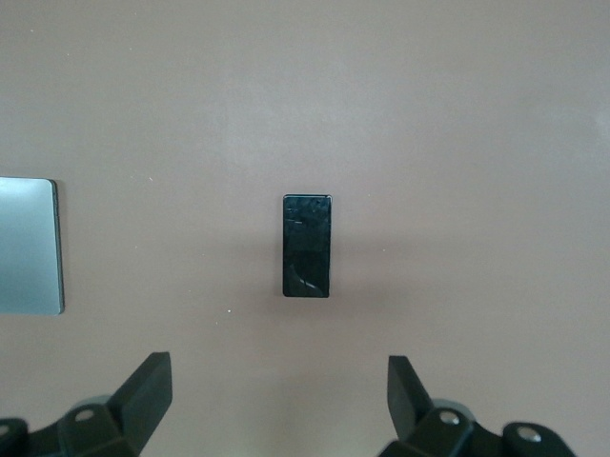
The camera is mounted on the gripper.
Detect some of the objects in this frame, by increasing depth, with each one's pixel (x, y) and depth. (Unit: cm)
1. black smartphone: [307, 219], 54.9 cm
2. silver laptop: [30, 277], 56.4 cm

